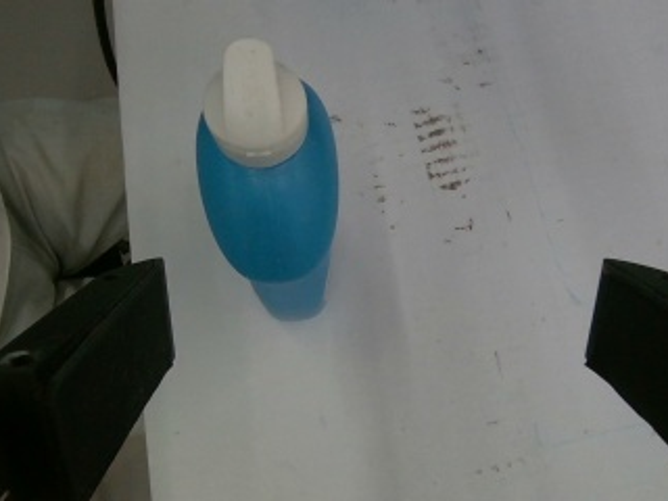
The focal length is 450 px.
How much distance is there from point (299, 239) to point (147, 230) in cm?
20.3

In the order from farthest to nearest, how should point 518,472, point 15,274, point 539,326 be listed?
point 15,274 → point 539,326 → point 518,472

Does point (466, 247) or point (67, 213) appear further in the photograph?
point (67, 213)

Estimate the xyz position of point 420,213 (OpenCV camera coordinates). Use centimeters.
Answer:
(6.4, -2.7, 33.5)

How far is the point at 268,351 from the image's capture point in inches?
12.09

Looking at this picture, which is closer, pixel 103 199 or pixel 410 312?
pixel 410 312

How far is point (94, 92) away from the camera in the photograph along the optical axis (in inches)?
42.66

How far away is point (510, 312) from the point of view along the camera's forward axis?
318 millimetres

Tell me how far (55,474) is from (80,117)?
0.51m

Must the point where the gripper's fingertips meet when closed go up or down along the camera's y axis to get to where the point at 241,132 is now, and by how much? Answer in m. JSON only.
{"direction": "up", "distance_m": 0.044}

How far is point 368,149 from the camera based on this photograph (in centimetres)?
34.8

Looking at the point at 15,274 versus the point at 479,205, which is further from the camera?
the point at 15,274

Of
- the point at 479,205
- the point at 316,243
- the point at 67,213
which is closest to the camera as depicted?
the point at 316,243

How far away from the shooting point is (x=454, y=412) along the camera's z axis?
11.78 inches

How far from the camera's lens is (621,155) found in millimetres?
352

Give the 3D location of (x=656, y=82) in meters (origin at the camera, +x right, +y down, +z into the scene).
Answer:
(0.268, -0.140, 0.372)

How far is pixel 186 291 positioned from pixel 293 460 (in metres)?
0.13

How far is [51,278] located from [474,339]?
0.42m

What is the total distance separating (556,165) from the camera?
1.144ft

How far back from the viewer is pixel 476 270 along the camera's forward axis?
325mm

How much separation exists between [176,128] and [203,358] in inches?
6.91

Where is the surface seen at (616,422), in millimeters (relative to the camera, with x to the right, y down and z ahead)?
(190, 115, 300)

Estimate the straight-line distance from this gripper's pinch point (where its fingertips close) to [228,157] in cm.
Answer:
7.0

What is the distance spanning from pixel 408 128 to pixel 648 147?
0.19 metres

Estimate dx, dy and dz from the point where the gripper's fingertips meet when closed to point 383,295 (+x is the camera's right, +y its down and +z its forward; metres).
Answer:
(0.025, 0.023, 0.206)

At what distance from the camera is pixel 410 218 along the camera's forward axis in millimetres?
334

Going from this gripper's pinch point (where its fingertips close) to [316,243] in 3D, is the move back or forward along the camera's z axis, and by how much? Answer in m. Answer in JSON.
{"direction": "forward", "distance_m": 0.058}
